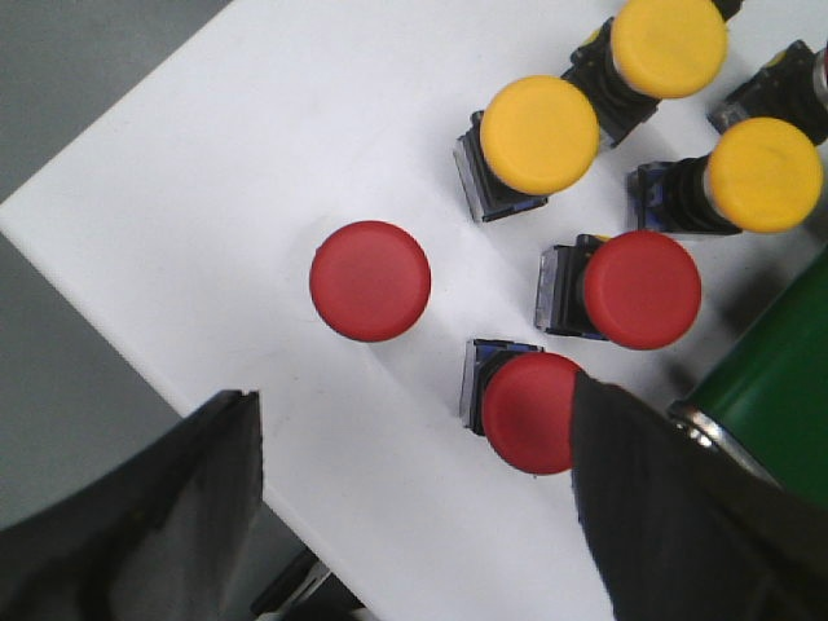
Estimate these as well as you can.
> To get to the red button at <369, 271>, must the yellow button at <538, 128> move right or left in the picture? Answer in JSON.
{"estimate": "left"}
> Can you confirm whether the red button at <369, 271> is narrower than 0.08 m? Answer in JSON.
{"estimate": true}
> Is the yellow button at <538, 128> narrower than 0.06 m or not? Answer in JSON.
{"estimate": true}
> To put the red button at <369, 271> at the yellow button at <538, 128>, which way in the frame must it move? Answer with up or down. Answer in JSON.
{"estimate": "up"}
